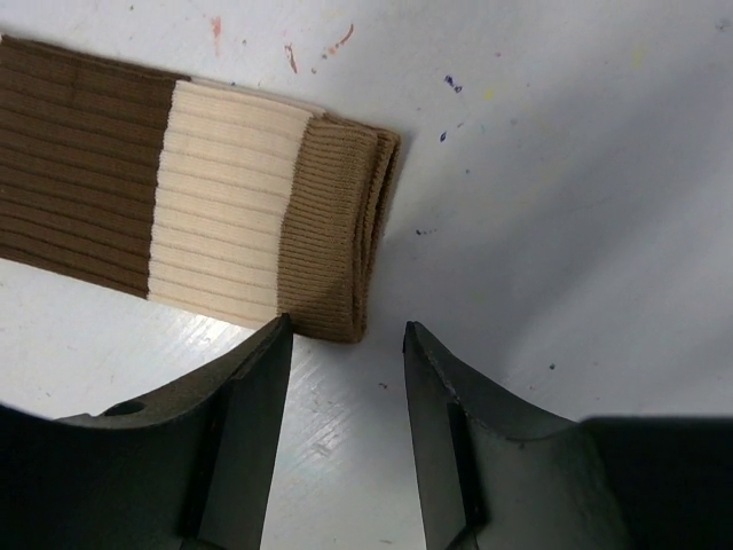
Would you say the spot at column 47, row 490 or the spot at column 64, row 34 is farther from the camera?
The spot at column 64, row 34 is more distant.
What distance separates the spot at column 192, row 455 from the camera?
Somewhere near 2.7 inches.
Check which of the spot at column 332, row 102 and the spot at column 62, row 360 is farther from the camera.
The spot at column 62, row 360 is the more distant one.
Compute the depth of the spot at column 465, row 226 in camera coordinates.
Roughly 5.7 inches.
